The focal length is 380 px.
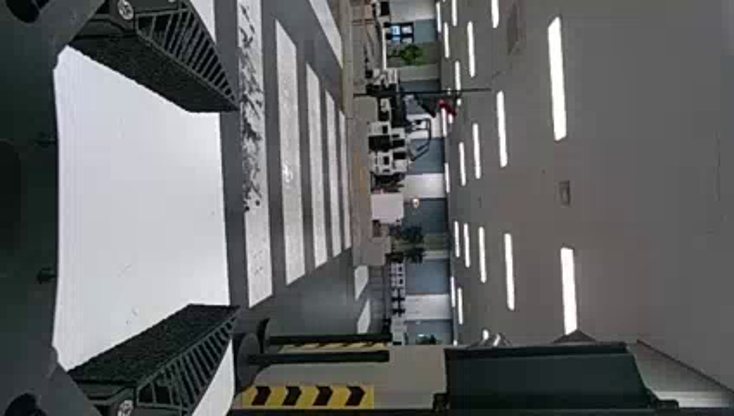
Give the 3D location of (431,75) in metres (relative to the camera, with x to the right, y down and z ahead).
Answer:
(1.804, -4.004, 11.479)

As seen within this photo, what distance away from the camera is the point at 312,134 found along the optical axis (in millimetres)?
4156

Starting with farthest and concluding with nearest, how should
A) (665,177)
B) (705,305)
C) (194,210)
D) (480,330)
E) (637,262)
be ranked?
(480,330), (637,262), (665,177), (705,305), (194,210)

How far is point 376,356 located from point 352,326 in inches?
163.44

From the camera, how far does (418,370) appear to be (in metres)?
2.491

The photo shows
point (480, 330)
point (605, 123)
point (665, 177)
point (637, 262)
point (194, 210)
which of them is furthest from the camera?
point (480, 330)

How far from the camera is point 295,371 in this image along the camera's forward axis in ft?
8.203

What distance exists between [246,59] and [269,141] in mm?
606

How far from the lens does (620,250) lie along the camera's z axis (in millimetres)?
2943

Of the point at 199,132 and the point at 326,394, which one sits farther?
the point at 326,394

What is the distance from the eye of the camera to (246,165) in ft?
8.044

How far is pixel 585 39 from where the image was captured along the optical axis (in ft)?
11.077

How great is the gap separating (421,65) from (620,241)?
9.752 m

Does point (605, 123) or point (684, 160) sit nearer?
point (684, 160)

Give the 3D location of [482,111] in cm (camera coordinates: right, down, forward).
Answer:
(230.1, -199.3, 791.2)

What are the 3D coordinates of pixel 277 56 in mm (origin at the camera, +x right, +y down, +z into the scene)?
(-799, -1262, 3153)

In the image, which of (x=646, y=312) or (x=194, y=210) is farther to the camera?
(x=646, y=312)

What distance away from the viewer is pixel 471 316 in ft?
32.534

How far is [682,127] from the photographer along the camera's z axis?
2.227 m

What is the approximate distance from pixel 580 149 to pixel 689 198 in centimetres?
144.7

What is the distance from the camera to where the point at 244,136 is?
2.452m

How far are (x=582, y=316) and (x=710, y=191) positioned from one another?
1.976 meters

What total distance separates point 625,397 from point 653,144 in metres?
1.858
